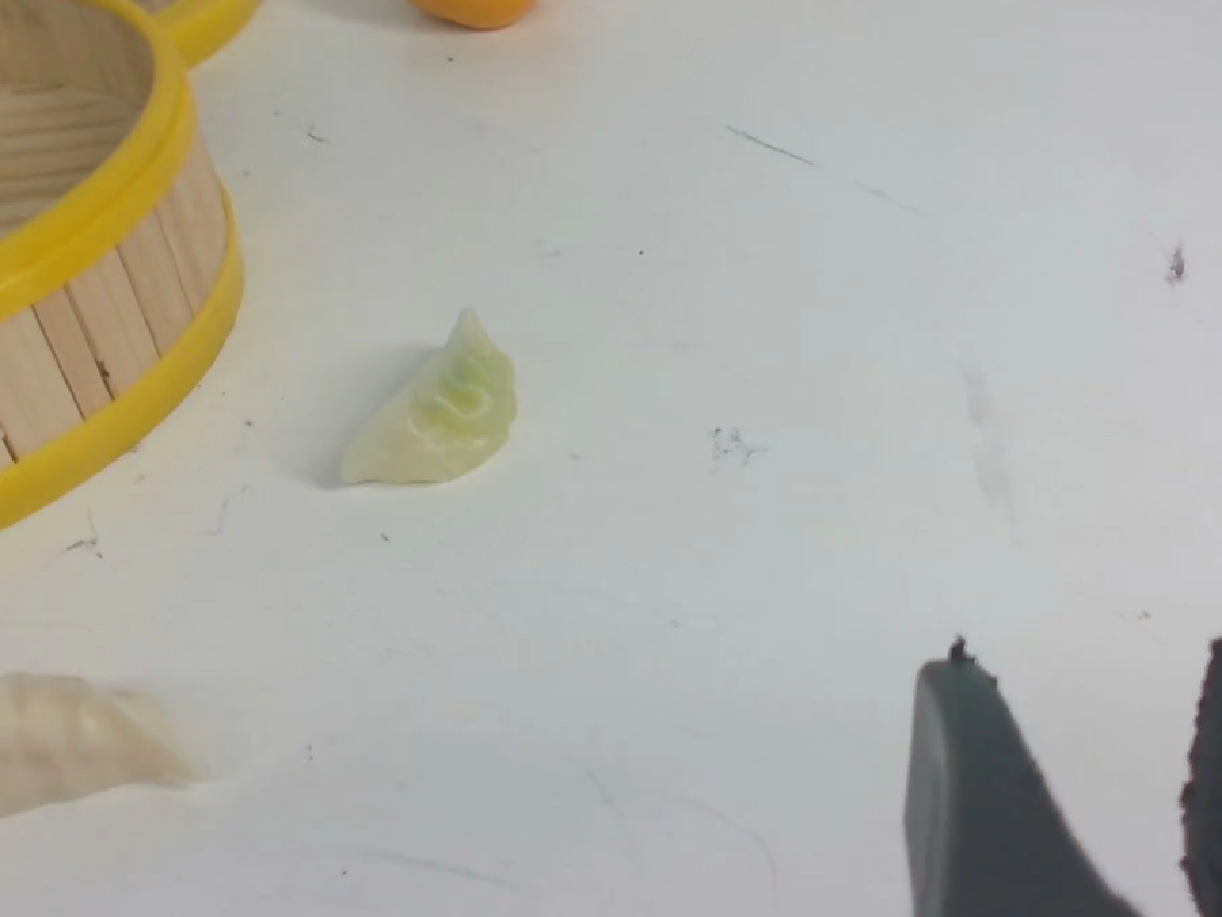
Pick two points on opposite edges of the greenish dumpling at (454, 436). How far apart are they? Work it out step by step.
Physical size ≈ 2.8 cm
Endpoints: (400, 389), (484, 462)
Size in pixels = √((484 − 400)² + (462 − 389)²) = 111 px
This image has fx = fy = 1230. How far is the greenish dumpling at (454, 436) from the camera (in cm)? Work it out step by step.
Depth = focal length × physical size / size in pixels = 1230 × 2.8 / 111 = 31.0 cm
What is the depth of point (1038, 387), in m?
0.327
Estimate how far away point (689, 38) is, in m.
0.490
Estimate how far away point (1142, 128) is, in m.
0.421
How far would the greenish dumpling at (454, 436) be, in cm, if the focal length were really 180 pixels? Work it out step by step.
Depth = focal length × physical size / size in pixels = 180 × 2.8 / 111 = 4.5 cm
